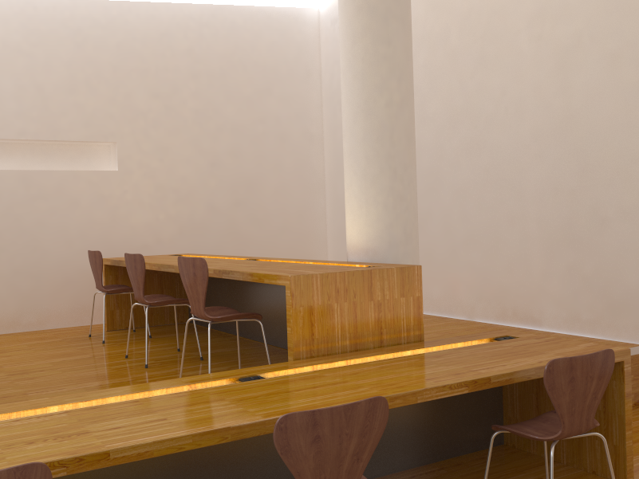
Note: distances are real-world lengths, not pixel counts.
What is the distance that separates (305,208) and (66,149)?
8.08 feet

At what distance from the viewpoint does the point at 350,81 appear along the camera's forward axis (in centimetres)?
406

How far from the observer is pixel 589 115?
4768 millimetres

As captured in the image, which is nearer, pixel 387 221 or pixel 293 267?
pixel 293 267

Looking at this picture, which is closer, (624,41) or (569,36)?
(624,41)

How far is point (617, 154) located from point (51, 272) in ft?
15.0

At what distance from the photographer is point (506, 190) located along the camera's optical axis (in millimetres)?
5412

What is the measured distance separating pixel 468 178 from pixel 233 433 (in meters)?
4.03

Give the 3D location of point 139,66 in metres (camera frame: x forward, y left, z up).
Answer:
(6.50, 1.67, 1.60)

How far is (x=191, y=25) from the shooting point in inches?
267

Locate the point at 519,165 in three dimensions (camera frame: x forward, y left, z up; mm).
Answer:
(5299, -1487, 552)

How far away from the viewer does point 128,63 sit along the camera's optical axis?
645 cm

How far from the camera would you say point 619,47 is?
15.0 ft

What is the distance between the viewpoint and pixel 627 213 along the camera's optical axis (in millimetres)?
4566

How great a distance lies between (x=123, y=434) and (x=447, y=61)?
4.63m

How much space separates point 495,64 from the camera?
215 inches

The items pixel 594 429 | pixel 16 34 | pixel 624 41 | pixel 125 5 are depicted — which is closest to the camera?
pixel 594 429

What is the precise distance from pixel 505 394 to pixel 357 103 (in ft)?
5.88

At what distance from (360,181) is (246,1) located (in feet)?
12.9

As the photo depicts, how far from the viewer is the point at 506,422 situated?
12.4 ft

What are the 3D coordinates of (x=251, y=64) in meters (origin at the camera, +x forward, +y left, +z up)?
(7.12, 0.68, 1.76)

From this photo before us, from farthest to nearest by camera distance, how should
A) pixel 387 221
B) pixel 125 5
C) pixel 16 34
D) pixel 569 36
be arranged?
pixel 125 5, pixel 16 34, pixel 569 36, pixel 387 221

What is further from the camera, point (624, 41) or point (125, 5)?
point (125, 5)
